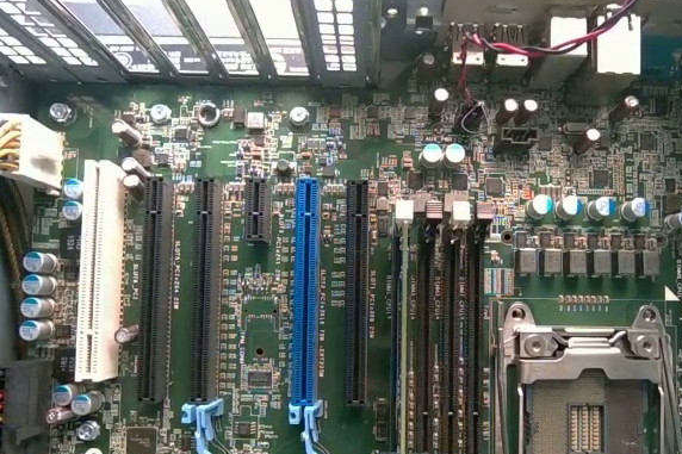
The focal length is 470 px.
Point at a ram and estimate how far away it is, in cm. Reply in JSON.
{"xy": [396, 341], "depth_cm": 19.5}
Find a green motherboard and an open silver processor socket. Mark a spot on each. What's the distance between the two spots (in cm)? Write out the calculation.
Green motherboard: at (256, 305), depth ≈ 19.6 cm
Open silver processor socket: at (590, 417), depth ≈ 19.4 cm
Difference in the image plane ≈ 14.7 cm
Depth difference = 19.6 − 19.4 = 0.2 cm
Distance = √(difference in the image plane² + depth difference²) = √(14.7² + 0.2²) = 14.7 cm
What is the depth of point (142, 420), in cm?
19.2
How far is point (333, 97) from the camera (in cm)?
20.1
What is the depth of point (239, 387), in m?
0.19
